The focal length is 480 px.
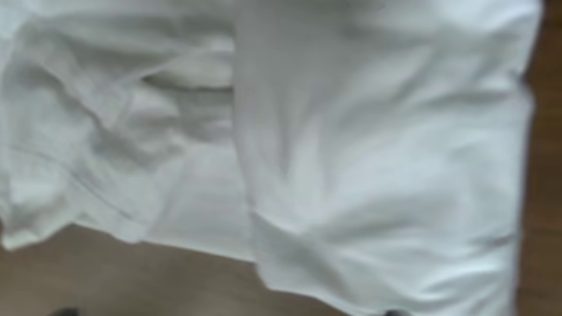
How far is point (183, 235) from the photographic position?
11.61 inches

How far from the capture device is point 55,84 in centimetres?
32.8

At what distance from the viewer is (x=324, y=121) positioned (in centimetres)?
22.9

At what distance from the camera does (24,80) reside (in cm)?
34.5

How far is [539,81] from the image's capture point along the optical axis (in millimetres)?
184

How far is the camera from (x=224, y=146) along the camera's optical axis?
0.263m

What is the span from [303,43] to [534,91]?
9.6 centimetres

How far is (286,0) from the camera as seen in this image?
226mm

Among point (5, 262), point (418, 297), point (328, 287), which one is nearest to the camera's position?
point (418, 297)

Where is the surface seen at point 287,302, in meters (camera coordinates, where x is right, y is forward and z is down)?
(0.003, 0.265, 0.079)

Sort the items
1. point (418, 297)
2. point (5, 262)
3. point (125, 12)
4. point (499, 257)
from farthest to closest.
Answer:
1. point (5, 262)
2. point (125, 12)
3. point (418, 297)
4. point (499, 257)

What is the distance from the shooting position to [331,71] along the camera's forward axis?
0.222 meters

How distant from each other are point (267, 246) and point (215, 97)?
0.086 meters

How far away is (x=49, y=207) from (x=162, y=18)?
0.638 ft

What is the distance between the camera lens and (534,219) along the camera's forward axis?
195 mm

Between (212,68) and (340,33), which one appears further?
(212,68)

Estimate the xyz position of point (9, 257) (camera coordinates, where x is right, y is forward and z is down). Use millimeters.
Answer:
(-253, 418, 93)

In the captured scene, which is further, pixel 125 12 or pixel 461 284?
pixel 125 12

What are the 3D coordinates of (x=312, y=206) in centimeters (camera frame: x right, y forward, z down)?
(1.5, 24.2, 2.4)

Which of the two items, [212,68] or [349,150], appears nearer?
[349,150]

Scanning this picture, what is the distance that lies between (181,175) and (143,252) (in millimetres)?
72

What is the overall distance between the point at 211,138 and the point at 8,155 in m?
0.220

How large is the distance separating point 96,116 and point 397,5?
20.8cm
